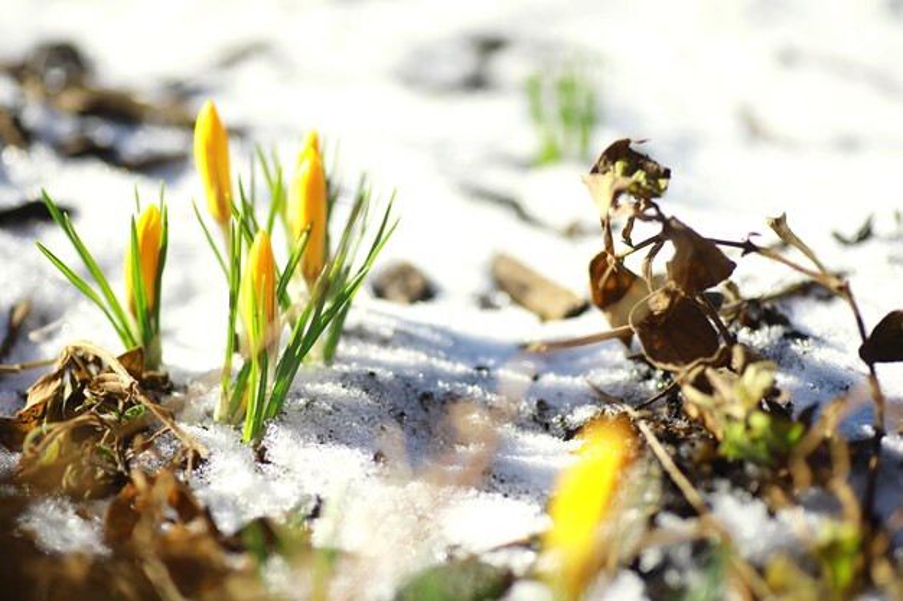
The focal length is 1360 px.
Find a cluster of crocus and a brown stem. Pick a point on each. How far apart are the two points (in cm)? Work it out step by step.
Cluster of crocus: at (270, 281), depth ≈ 39.2 cm
Brown stem: at (781, 260), depth ≈ 37.4 cm
Difference across the image ≈ 14.3 cm
Depth difference = 39.2 - 37.4 = 1.8 cm
Total distance = sqrt(difference across the image^2 + depth difference^2) = sqrt(14.3^2 + 1.8^2) = 14.4 cm
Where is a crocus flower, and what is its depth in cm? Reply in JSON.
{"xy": [309, 211], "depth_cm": 41.5}
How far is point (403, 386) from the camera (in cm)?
44.9
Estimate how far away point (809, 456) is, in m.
0.367
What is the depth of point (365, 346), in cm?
47.4
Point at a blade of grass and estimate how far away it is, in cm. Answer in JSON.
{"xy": [90, 265], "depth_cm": 41.2}
